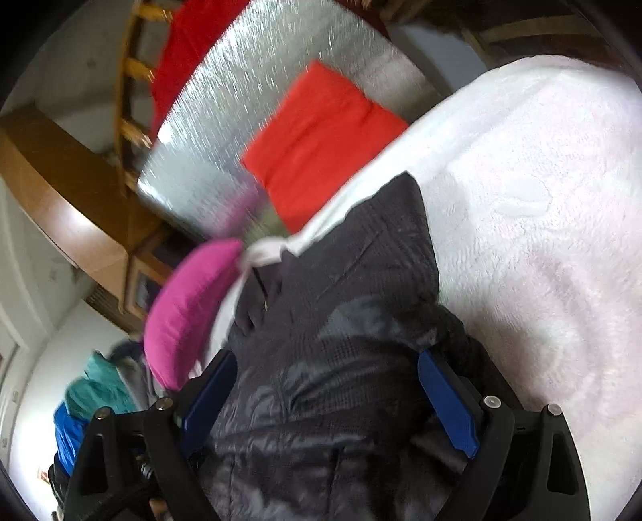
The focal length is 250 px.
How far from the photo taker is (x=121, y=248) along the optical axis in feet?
2.195

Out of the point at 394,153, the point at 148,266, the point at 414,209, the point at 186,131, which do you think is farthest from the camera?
the point at 148,266

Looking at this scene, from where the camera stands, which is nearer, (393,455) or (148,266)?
(393,455)

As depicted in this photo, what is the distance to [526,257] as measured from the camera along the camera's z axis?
0.106 meters

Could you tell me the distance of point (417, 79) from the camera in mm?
473

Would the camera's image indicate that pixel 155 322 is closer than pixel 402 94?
Yes

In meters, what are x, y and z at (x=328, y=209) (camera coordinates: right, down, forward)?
(0.006, -0.138, 0.458)

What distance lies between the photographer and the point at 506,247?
12.2 cm

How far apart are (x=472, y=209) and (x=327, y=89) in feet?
1.710

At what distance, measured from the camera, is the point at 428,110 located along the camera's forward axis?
532mm

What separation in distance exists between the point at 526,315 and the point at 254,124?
0.774 m

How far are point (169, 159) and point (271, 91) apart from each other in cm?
42.1

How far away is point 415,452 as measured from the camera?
83mm

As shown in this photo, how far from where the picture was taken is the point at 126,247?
2.225ft

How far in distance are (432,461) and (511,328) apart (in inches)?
2.95

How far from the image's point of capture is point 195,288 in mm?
417

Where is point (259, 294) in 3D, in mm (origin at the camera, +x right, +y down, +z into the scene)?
(-110, 22, 409)
